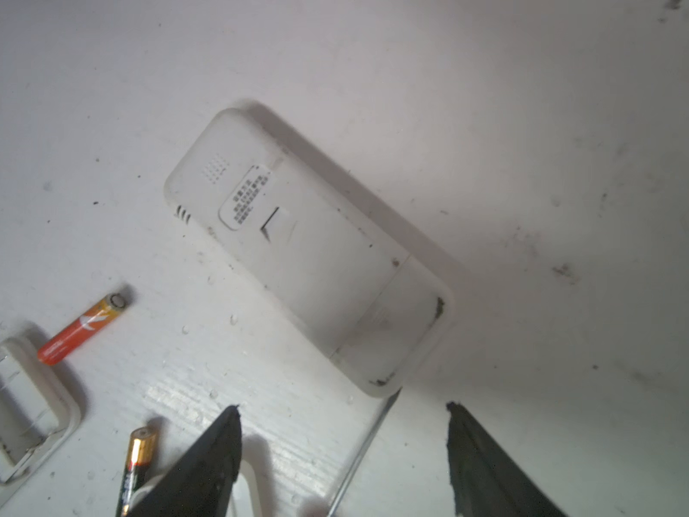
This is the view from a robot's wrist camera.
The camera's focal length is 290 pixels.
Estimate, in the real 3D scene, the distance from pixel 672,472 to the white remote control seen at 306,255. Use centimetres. 18 centimetres
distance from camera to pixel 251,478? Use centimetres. 13 centimetres
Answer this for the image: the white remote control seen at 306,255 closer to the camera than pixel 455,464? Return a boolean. false
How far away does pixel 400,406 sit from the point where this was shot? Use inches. 5 inches
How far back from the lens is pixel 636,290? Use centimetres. 13 centimetres
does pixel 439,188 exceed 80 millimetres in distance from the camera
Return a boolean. true
